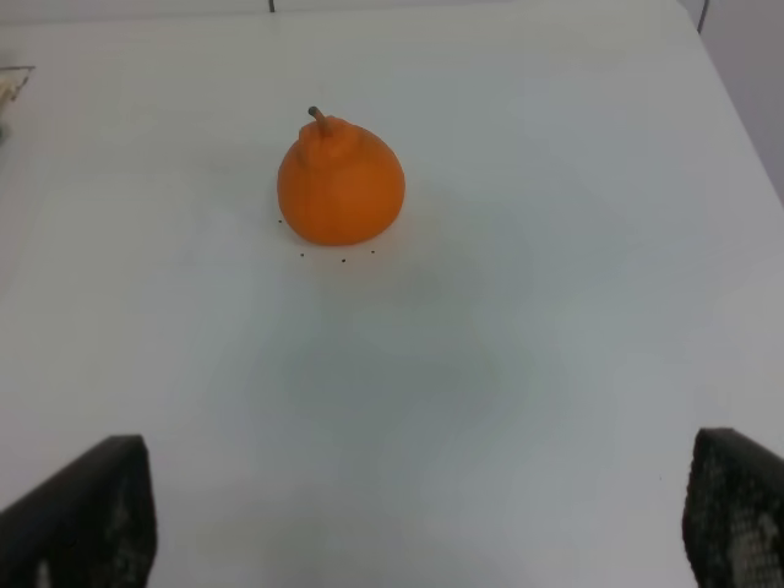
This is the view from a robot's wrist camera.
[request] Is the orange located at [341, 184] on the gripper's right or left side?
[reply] Left.
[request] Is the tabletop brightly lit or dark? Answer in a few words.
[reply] Brightly lit
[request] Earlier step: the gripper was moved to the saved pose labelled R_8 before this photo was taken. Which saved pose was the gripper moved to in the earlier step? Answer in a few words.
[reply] Pose R_8
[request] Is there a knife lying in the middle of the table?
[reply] No, there is no knife in the middle of the table.
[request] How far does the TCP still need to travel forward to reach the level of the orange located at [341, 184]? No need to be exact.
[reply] 36 cm.
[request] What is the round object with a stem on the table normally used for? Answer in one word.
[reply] Eating
